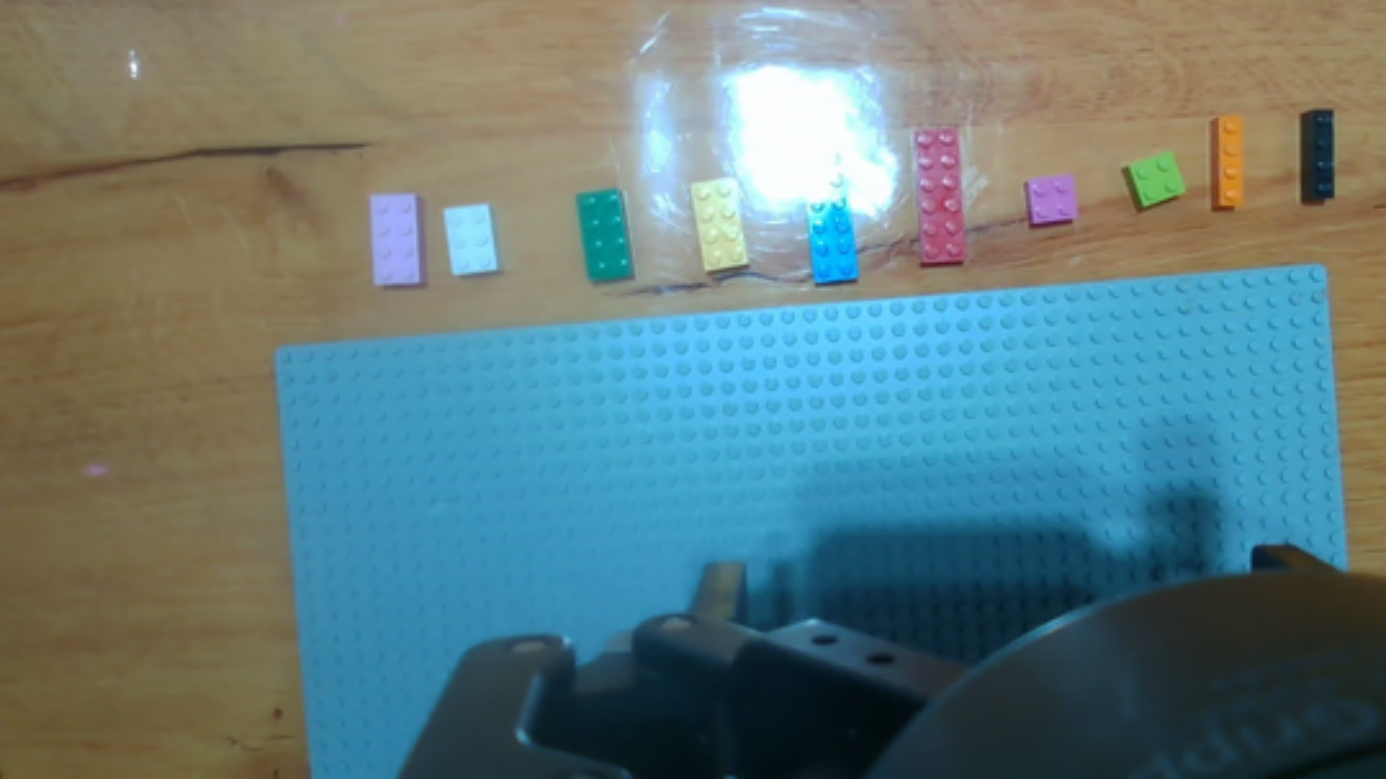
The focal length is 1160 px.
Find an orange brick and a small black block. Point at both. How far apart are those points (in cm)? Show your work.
Orange brick: at (1227, 124), depth ≈ 41.5 cm
Small black block: at (1317, 119), depth ≈ 41.5 cm
Offset across the image ≈ 3.2 cm
Depth offset = 41.5 - 41.5 = 0.0 cm
Straight-line distance = sqrt(offset across the image^2 + depth offset^2) = sqrt(3.2^2 + 0.0^2) = 3.2 cm
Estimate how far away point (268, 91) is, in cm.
42.5
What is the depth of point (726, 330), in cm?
42.4
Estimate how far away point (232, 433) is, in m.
0.426
